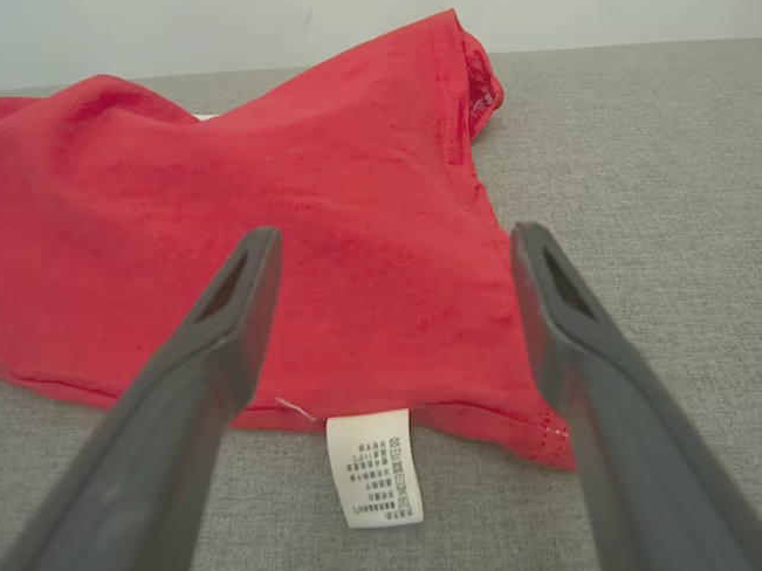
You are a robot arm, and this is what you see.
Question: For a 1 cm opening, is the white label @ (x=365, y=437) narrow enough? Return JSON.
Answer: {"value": false}

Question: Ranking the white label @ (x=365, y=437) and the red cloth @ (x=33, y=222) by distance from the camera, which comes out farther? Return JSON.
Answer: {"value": "red cloth"}

